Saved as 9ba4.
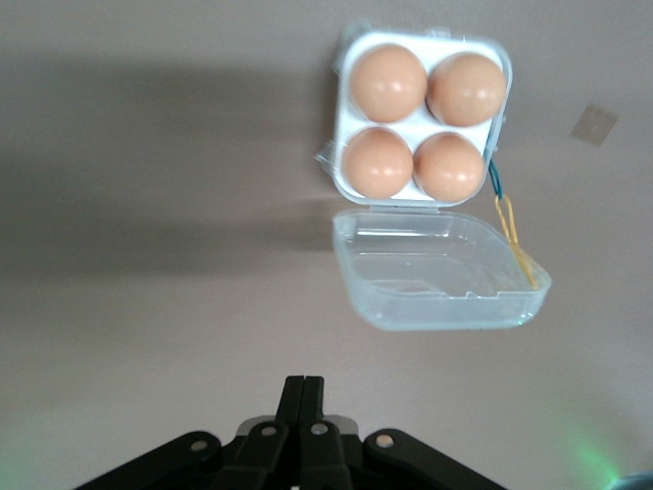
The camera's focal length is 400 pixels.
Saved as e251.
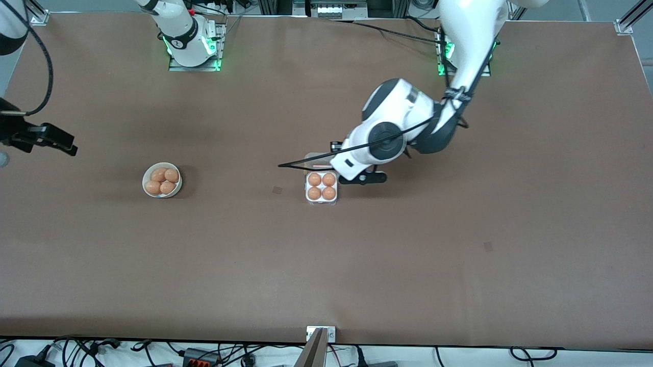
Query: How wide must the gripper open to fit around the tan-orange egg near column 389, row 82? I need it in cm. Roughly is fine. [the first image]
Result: 4 centimetres
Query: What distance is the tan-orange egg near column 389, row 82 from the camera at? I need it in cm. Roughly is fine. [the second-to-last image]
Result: 21 centimetres
